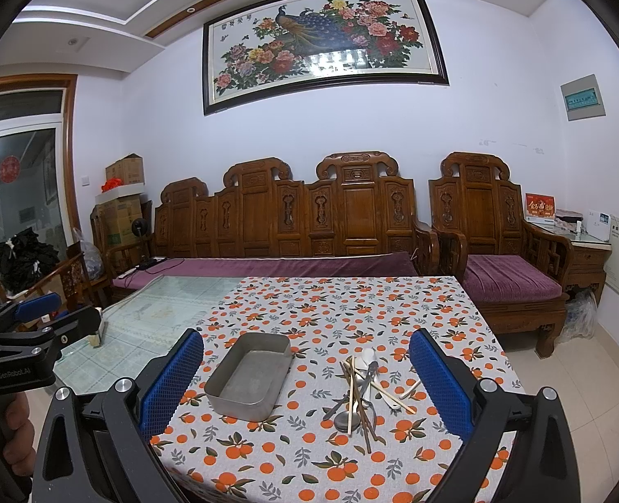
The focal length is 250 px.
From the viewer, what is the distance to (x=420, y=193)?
1.48m

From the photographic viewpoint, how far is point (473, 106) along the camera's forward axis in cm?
121.4

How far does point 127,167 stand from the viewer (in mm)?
1783

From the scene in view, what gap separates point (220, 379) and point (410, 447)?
1.218ft

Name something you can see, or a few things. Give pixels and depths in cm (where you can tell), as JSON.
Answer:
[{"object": "glass table", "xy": [157, 313]}, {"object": "orange-print tablecloth", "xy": [308, 457], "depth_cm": 28.6}, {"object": "empty metal tray", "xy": [249, 375], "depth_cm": 47.9}]

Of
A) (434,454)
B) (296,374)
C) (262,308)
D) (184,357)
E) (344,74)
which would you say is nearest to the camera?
(184,357)

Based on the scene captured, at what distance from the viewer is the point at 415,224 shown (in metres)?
1.30

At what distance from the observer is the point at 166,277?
3.713 feet

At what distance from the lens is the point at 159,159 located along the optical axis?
74.86 inches

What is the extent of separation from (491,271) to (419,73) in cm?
129.8

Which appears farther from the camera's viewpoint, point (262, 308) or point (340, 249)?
point (340, 249)

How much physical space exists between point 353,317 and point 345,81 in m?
1.50

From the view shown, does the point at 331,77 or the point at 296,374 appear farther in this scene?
the point at 331,77

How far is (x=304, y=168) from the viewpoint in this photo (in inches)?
64.19

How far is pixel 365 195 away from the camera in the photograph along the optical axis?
1522 mm

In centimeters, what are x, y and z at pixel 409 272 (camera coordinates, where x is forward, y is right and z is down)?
(119.2, 49.9, 9.9)

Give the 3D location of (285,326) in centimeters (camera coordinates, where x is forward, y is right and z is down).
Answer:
(66.3, -6.5, 20.2)

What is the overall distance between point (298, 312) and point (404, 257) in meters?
0.88
